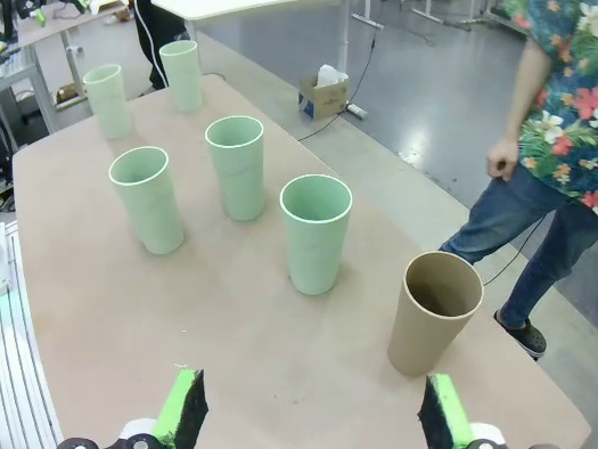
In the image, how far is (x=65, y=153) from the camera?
2.798 feet

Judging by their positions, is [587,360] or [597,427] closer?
[597,427]

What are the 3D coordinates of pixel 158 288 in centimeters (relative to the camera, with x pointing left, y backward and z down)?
(21.3, -58.5, 9.6)

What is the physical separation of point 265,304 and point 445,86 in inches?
118.36

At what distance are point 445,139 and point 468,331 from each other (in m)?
2.187

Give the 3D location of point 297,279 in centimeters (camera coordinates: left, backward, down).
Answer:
(0.1, -56.4, 7.7)

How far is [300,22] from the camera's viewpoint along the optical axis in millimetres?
4061

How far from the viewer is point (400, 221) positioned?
6.473 ft

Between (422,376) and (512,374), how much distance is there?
133mm

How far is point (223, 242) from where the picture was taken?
65.0cm

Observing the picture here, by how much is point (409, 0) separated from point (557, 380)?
508.0 cm

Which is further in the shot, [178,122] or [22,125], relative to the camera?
[22,125]

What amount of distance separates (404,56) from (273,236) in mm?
3309

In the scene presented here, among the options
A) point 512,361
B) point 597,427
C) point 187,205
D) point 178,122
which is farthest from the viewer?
point 597,427

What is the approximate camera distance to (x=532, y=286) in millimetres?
1261

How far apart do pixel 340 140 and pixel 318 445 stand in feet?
7.130

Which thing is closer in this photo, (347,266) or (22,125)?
(347,266)

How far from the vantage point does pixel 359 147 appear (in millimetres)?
2396

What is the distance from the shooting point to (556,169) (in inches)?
32.09

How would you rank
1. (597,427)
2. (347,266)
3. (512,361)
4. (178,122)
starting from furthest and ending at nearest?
(597,427)
(178,122)
(347,266)
(512,361)

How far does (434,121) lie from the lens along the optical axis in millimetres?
2615

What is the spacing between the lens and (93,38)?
3.948m

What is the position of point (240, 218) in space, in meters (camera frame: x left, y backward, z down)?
(0.098, -0.677, -0.011)
